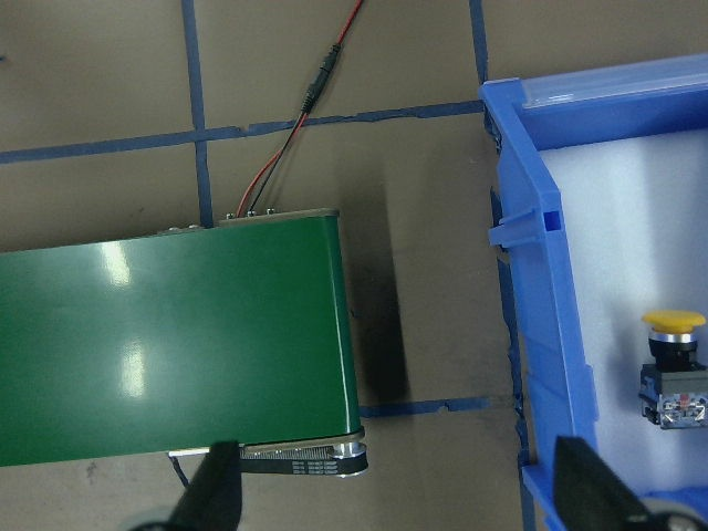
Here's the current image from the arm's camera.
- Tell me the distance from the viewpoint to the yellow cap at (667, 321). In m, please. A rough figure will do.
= 0.35
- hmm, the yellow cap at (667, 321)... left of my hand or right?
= right
